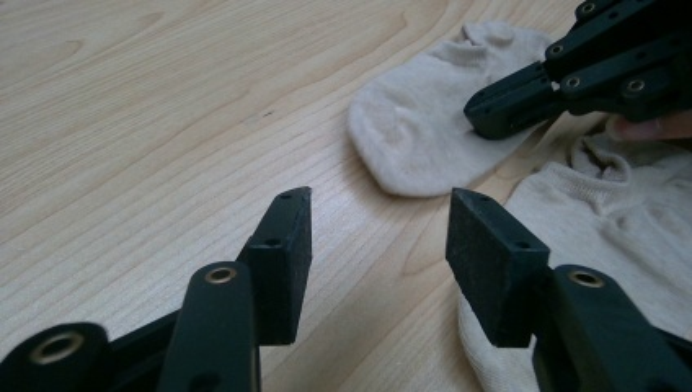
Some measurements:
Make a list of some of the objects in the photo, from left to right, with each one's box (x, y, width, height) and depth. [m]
1. beige sock: [348, 21, 202, 175]; 0.185 m
2. beige sock: [459, 134, 233, 258]; 0.165 m

